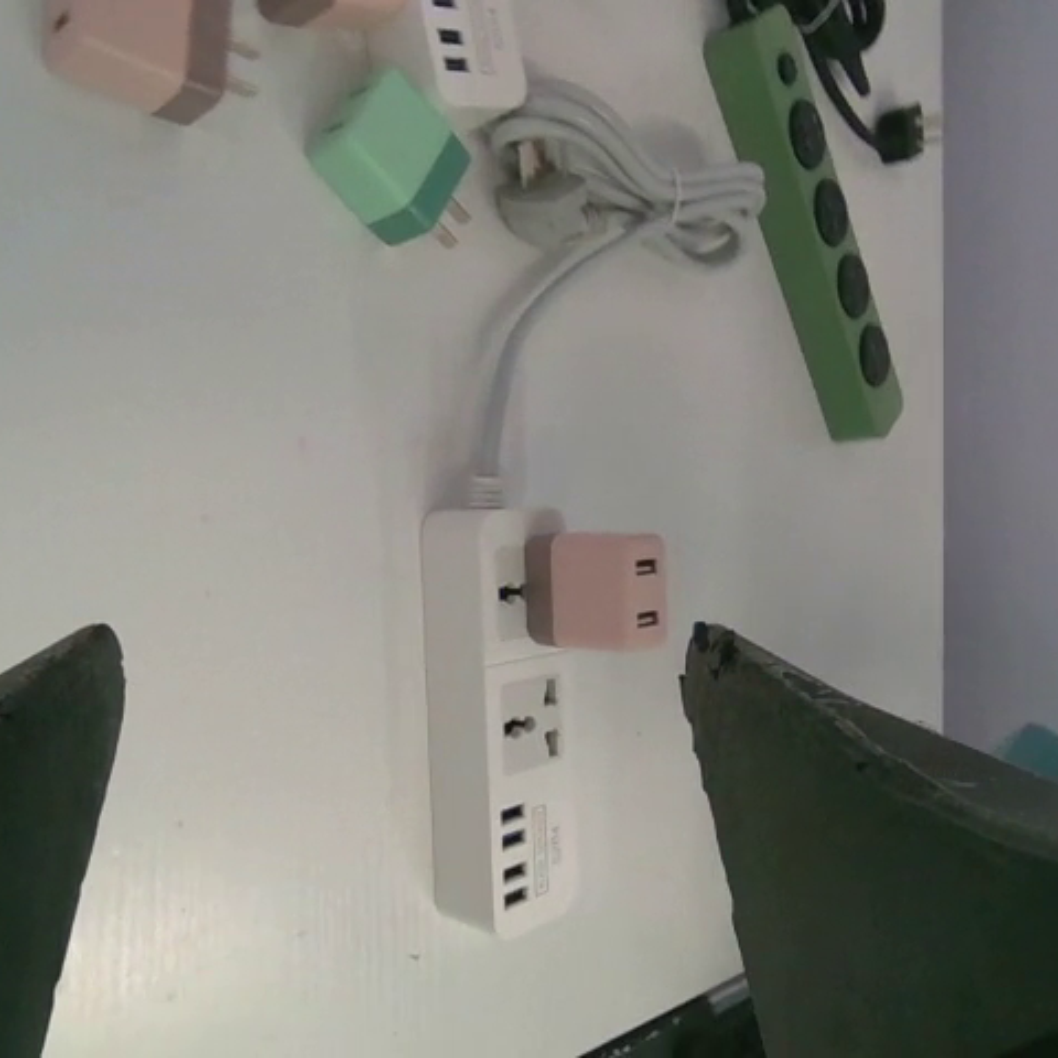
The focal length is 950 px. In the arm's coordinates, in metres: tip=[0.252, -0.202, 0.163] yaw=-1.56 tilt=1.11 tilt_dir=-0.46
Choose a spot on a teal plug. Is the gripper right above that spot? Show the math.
Teal plug: at (391, 159)
Where the gripper would land: (39, 616)
Gap right in the picture ≈ 0.105 m
Gap up in the picture ≈ 0.152 m
Picture right, in the arm's axes = (cos(yaw), sin(yaw)) = (cos(-1.56), sin(-1.56)) = (0.011, -1.000)
Picture up, in the arm's axes = (-sin(yaw), cos(yaw)) = (1.000, 0.011)
Move = gap right · picture right + gap up · picture up = 0.105 · (0.011, -1.000) + 0.152 · (1.000, 0.011) = (0.153, -0.103) m
Goal = tip + move = (0.252, -0.202) + (0.153, -0.103) = (0.405, -0.305) m
Distance to move = √(0.153² + (-0.103)²) = 0.184 m
Lined up (within 0.02 m)? 0.184 ≥ 0.02, so no
